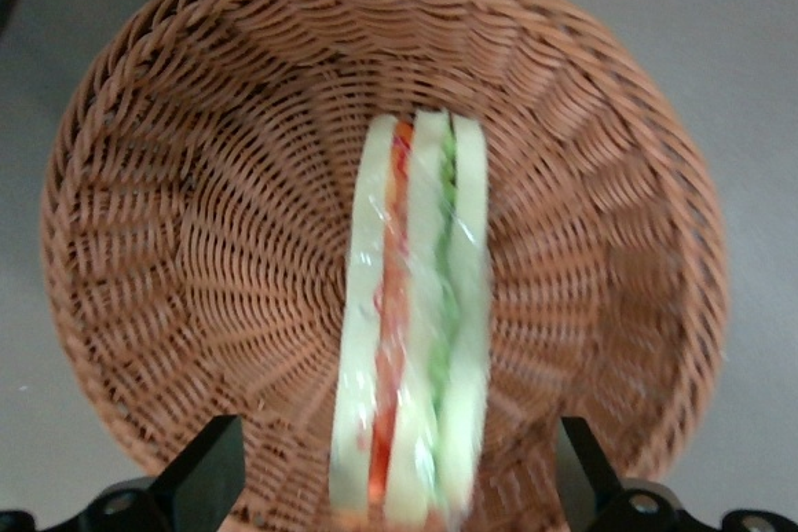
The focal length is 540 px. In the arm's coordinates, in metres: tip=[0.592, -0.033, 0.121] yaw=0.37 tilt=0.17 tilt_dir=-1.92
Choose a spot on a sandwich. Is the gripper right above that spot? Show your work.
Sandwich: pixel (413, 329)
Where the gripper would land: (406, 416)
Error right in the picture ≈ 0.000 m
Error up in the picture ≈ 0.022 m
Picture right, in the arm's axes = (cos(yaw), sin(yaw)) = (cos(0.37), sin(0.37)) = (0.932, 0.362)
Picture up, in the arm's axes = (-sin(yaw), cos(yaw)) = (-0.362, 0.932)
Move = error right * picture right + error up * picture up = 0.000 * (0.932, 0.362) + 0.022 * (-0.362, 0.932) = (-0.008, 0.021) m
Goal = tip + move = (0.592, -0.033) + (-0.008, 0.021) = (0.584, -0.012) m
Length of the move = sqrt((-0.008)^2 + 0.021^2) = 0.022 m
Lined up (within 0.02 m)? 0.022 >= 0.02, so no
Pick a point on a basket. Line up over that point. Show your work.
Basket: pixel (180, 191)
Where the gripper would land: (406, 416)
Error right in the picture ≈ -0.131 m
Error up in the picture ≈ 0.051 m
Picture right, in the arm's axes = (cos(yaw), sin(yaw)) = (cos(0.37), sin(0.37)) = (0.932, 0.362)
Picture up, in the arm's axes = (-sin(yaw), cos(yaw)) = (-0.362, 0.932)
Move = error right * picture right + error up * picture up = -0.131 * (0.932, 0.362) + 0.051 * (-0.362, 0.932) = (-0.141, 0.000) m
Goal = tip + move = (0.592, -0.033) + (-0.141, 0.000) = (0.451, -0.033) m
Length of the move = sqrt((-0.141)^2 + 0.000^2) = 0.141 m
Already lined up (within 0.02 m)? 0.141 >= 0.02, so no
